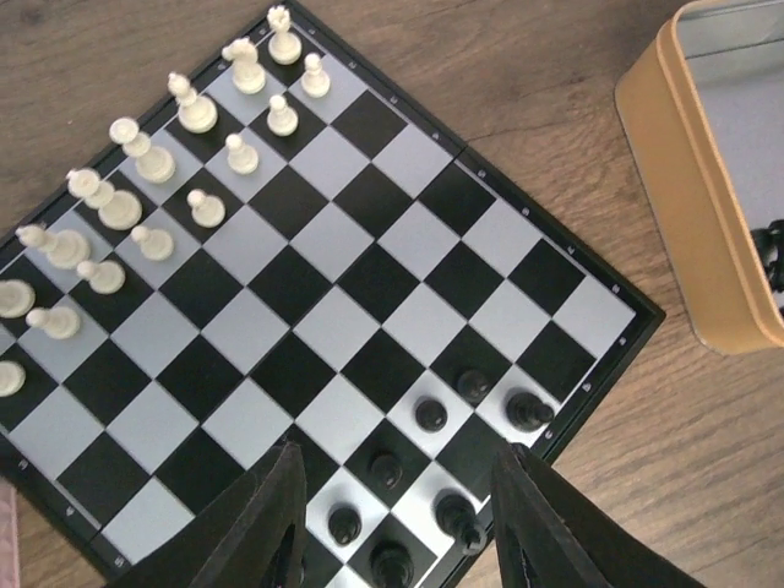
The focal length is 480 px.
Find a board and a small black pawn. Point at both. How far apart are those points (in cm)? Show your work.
Board: pixel (376, 263), depth ≈ 25.1 cm
Small black pawn: pixel (431, 413), depth ≈ 23.0 cm
Offset in the image plane ≈ 7.8 cm
Depth offset = 25.1 − 23.0 = 2.1 cm
Straight-line distance = √(offset in the image plane² + depth offset²) = √(7.8² + 2.1²) = 8.1 cm
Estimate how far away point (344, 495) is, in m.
0.23
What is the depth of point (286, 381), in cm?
23.7
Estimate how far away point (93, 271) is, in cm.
22.2
